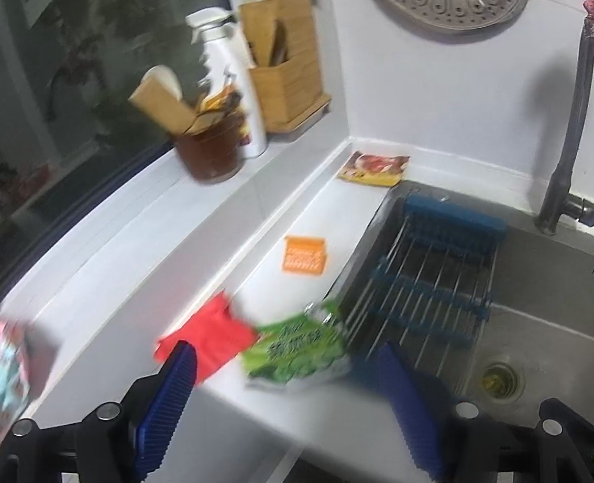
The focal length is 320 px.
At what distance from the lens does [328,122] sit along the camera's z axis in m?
0.631

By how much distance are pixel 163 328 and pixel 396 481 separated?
0.330 m

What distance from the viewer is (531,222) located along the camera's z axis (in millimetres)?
486

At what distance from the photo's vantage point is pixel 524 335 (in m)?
0.532

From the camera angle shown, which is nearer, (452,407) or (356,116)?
(452,407)

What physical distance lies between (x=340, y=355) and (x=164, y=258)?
9.27 inches

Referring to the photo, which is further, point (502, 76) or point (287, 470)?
point (287, 470)

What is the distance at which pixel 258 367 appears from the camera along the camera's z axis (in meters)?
0.357

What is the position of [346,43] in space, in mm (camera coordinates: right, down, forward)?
(104, -411, 572)

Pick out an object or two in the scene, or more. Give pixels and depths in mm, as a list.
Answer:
- sink (552,326): 523 mm
- green wrapper (298,349): 373 mm

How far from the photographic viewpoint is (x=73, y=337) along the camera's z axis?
0.287m

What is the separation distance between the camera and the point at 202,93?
1.529 ft

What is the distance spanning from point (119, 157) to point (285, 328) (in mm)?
360

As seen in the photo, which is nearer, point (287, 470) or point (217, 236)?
point (217, 236)

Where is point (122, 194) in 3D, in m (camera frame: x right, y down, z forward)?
(-0.258, -0.075, 0.427)

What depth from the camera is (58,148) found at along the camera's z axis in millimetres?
345

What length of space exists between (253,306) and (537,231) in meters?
0.513

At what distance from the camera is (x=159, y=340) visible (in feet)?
1.204
